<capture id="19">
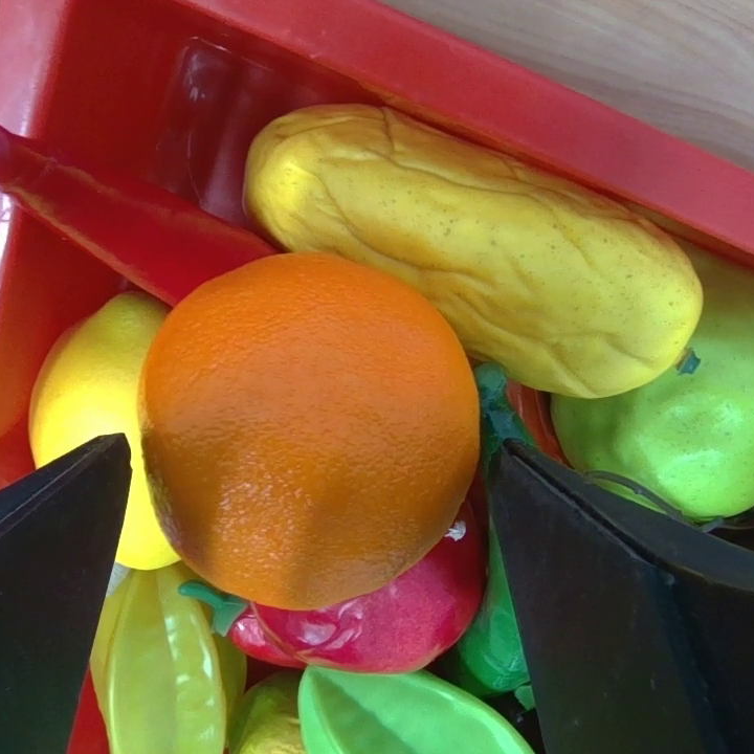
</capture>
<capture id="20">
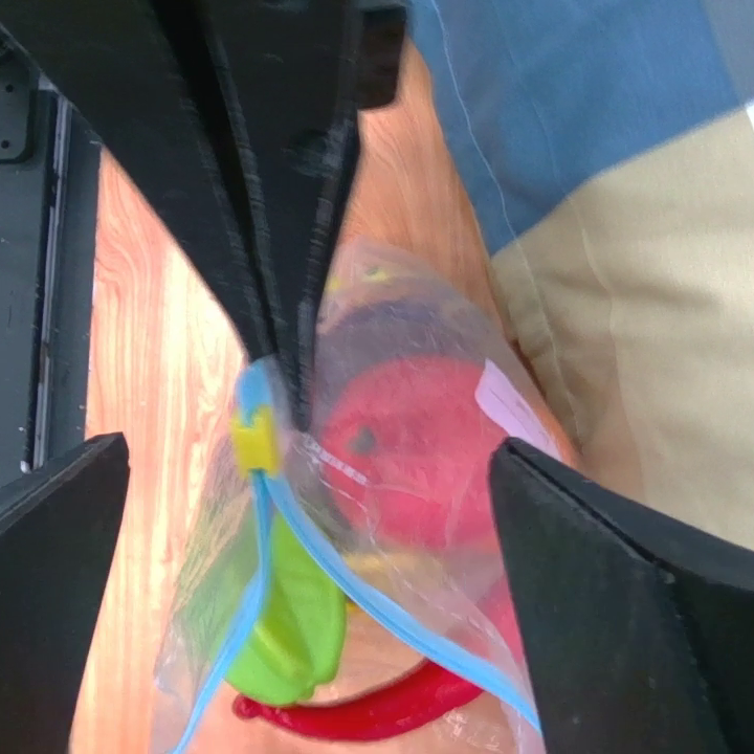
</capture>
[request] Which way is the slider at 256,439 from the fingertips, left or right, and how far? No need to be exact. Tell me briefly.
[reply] 1 cm left to line up with the slider at 256,439.
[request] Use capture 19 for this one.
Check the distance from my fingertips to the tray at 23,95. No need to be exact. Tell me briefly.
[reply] The gap is 9 cm.
